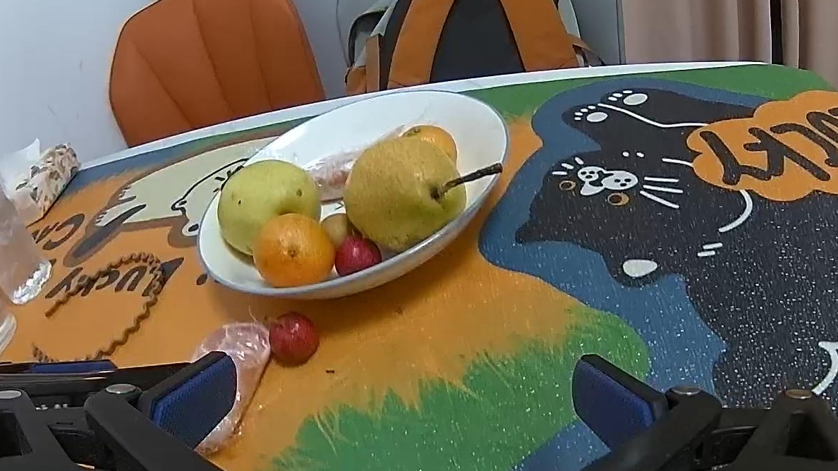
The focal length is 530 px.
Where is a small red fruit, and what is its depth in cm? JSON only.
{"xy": [294, 339], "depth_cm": 25.8}
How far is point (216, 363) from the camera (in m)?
0.12
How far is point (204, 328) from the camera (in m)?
0.31
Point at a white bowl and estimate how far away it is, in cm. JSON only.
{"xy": [478, 129], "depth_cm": 33.1}
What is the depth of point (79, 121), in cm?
95.9
